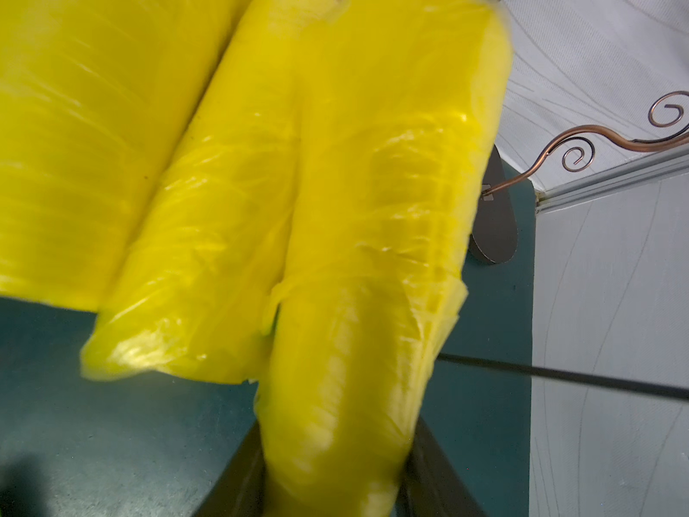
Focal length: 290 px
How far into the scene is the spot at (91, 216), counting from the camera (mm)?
roughly 76 mm
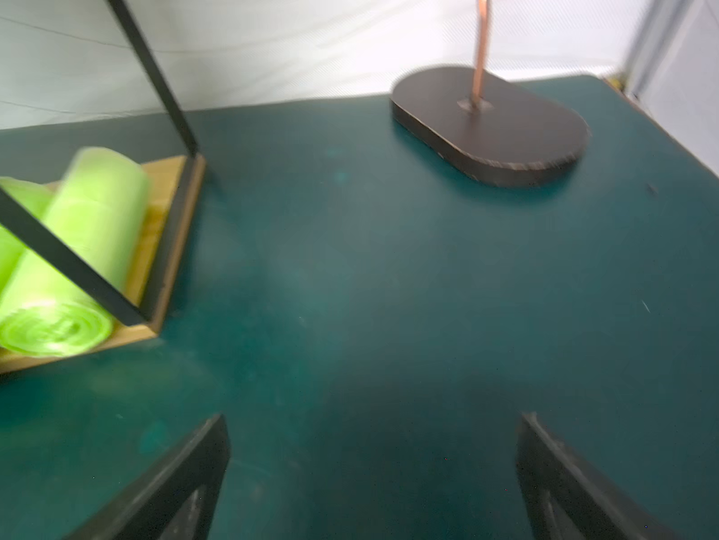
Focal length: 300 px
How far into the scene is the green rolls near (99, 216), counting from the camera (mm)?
roughly 201 mm
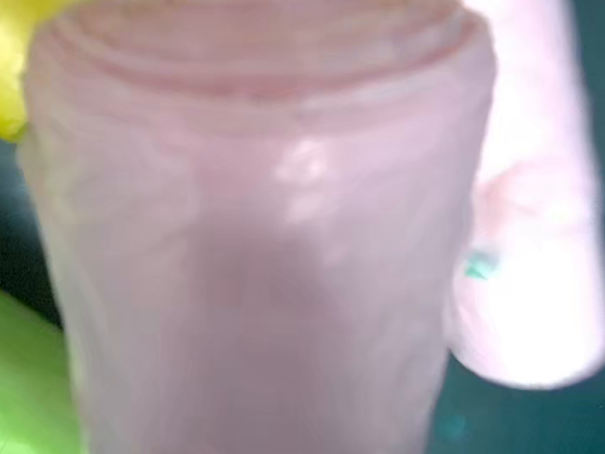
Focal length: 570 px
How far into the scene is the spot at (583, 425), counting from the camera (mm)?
roughly 255 mm
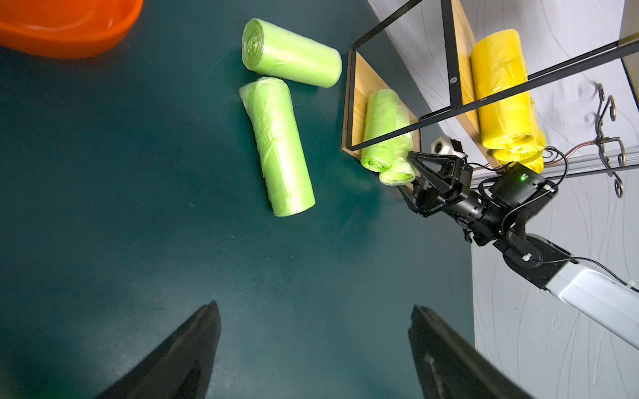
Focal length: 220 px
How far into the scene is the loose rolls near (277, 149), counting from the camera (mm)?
roughly 239 mm
